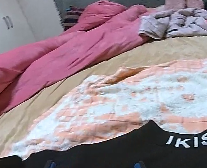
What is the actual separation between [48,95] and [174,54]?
51.2 centimetres

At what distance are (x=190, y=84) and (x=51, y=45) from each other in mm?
917

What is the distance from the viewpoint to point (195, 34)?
2.524 feet

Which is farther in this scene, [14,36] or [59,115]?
[14,36]

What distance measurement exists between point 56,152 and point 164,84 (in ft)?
0.982

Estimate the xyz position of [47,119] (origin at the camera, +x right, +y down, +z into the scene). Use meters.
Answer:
(-0.156, 0.096, 0.474)

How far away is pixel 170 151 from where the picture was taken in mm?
229

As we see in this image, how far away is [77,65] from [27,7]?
7.660 feet

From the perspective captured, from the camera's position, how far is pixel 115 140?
28.3cm

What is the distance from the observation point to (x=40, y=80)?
32.54 inches

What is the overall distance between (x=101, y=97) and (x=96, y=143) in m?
0.186

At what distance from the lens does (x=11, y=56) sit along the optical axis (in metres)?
0.831

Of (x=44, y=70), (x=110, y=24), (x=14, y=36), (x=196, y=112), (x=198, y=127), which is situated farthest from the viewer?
(x=14, y=36)

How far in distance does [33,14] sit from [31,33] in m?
0.334

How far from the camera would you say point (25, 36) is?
8.678 feet

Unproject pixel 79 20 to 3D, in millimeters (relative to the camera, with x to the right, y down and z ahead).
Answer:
(-245, -690, 1836)

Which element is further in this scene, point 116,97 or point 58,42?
point 58,42

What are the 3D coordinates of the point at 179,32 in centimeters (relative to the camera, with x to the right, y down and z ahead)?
(38.1, -27.8, 82.9)

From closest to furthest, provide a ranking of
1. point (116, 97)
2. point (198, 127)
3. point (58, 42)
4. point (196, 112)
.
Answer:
point (198, 127), point (196, 112), point (116, 97), point (58, 42)

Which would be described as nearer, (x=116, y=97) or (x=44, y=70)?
(x=116, y=97)

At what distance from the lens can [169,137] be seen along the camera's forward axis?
25.1 cm

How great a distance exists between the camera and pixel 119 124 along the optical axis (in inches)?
12.78

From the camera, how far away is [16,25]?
2.476 m
